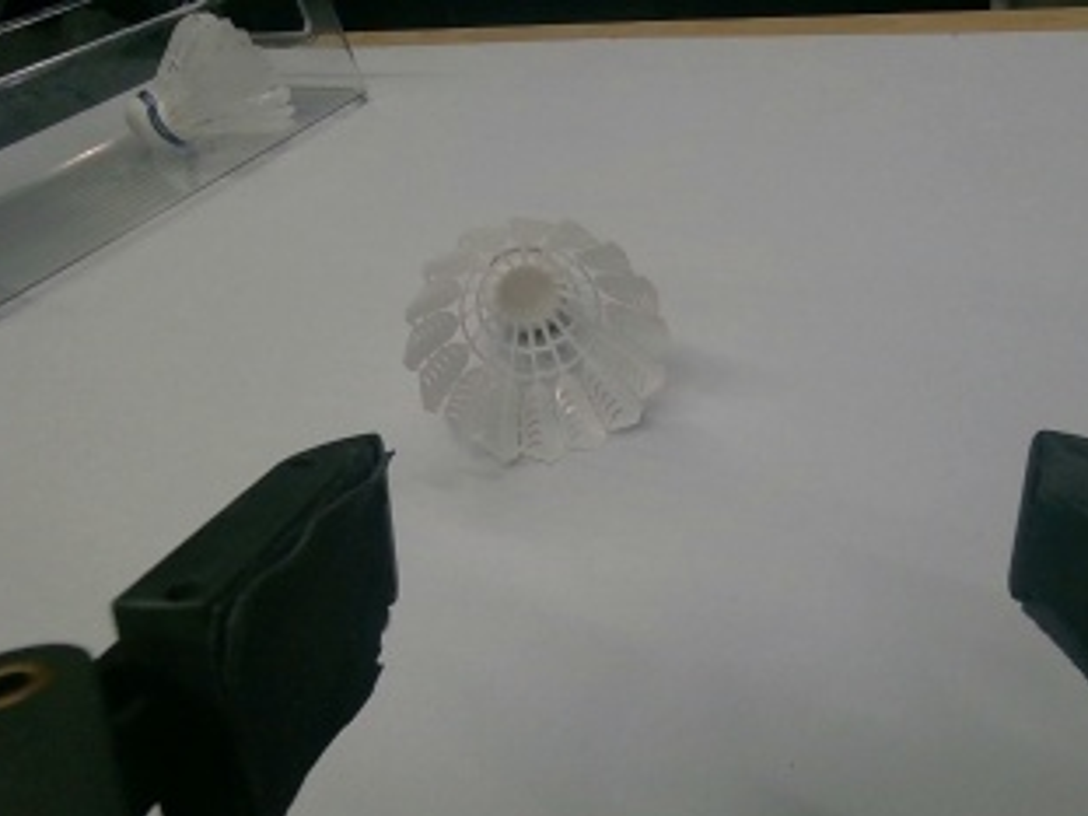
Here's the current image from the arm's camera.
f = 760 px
I'm about to grab the white plastic shuttlecock at (540,337). How wide is it?
[1] 0.064 meters
[2] 0.133 meters
Answer: 1
Depth to the white plastic shuttlecock at (540,337), please.
[1] 0.195 meters
[2] 0.069 meters
[3] 0.116 meters
[4] 0.041 meters
Answer: 1
